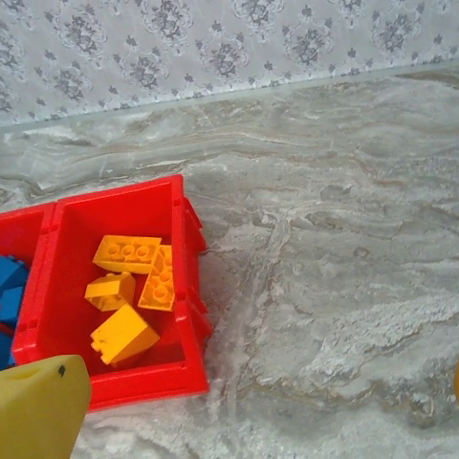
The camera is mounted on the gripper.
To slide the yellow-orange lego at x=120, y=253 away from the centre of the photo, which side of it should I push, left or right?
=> right
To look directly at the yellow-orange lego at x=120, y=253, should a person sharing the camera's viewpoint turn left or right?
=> left
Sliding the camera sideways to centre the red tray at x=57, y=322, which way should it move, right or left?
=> left
